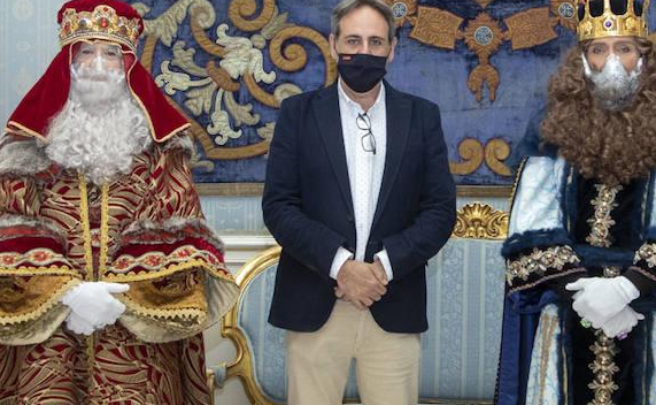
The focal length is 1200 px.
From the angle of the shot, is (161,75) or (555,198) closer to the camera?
(555,198)

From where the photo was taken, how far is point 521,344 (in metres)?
3.74

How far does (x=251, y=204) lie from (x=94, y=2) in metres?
1.49

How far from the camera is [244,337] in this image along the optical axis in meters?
4.71

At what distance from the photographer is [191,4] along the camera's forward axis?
5038mm

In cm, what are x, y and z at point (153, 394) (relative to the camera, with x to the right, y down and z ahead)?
(-53, 58, 372)

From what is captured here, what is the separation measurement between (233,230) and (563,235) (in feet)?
6.03

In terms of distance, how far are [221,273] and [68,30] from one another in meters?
0.92

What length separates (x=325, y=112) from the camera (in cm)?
382

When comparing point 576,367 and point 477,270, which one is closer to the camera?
point 576,367

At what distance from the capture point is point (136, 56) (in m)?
3.86

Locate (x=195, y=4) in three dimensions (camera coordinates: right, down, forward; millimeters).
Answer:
(-560, -839, 5038)

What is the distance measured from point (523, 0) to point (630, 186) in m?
1.56

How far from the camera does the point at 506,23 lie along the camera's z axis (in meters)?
4.98

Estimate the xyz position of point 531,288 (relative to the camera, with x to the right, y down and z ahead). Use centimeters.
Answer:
(61, 25, 360)

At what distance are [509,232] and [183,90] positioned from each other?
6.18 feet

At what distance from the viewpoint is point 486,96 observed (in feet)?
16.4

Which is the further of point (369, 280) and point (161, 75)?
point (161, 75)

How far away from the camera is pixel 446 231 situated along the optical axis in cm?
378

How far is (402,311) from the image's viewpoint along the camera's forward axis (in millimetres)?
3718

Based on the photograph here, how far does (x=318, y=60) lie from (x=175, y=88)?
24.3 inches
